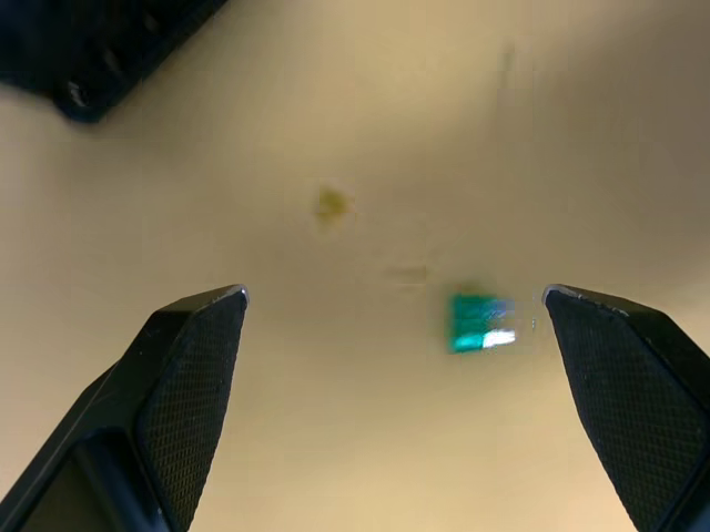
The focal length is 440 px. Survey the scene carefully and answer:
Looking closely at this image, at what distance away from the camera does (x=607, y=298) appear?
0.275ft

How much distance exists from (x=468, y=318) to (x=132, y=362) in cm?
10.0

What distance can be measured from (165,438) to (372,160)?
0.313ft

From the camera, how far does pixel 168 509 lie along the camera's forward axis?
6.2 centimetres

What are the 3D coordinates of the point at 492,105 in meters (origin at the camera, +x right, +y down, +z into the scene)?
(0.041, -0.046, 0.126)

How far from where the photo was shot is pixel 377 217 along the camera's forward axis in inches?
5.30

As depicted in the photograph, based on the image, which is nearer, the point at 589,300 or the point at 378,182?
the point at 589,300

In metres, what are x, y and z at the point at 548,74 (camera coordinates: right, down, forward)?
(0.057, -0.054, 0.124)

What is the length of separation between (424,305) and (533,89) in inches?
2.80

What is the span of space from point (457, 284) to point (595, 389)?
0.059 m

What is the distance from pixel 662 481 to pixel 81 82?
0.147 metres

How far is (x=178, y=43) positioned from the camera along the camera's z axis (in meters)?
0.112

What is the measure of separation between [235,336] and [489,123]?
93mm

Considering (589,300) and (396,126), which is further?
(396,126)

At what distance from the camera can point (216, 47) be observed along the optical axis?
11.9 cm

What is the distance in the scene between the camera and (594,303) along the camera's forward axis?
8.2 cm

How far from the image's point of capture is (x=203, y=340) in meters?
0.074

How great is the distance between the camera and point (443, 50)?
124mm

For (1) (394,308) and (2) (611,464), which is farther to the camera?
(1) (394,308)

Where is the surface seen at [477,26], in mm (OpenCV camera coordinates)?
(36, -67, 123)

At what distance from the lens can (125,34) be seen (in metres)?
0.106
